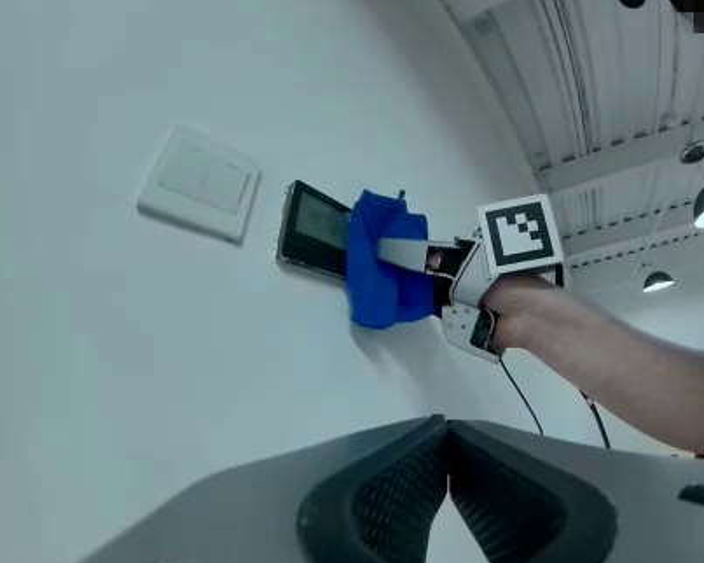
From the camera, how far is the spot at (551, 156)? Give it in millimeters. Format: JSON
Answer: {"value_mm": 1802}
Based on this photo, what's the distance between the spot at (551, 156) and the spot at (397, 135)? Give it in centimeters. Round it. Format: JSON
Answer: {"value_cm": 230}
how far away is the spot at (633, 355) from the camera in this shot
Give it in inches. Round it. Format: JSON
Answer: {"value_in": 5}
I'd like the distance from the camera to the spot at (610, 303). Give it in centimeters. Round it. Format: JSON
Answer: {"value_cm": 298}
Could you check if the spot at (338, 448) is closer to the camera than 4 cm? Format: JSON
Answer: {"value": false}
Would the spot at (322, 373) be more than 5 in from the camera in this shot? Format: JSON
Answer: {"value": true}
